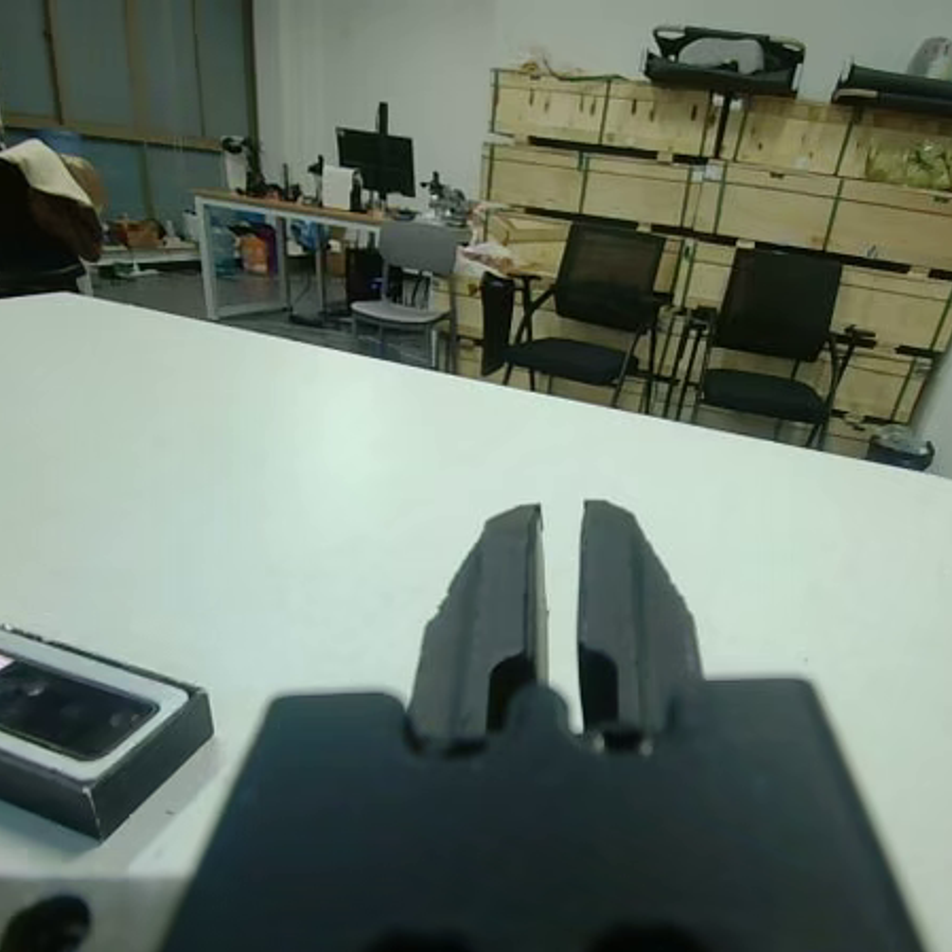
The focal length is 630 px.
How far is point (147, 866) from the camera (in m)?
0.188
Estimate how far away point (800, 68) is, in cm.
255.9
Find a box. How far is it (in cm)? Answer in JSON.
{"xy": [85, 796], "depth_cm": 18.2}
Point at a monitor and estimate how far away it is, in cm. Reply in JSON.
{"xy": [359, 147], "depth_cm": 360.6}
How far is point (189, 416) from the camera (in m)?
0.513
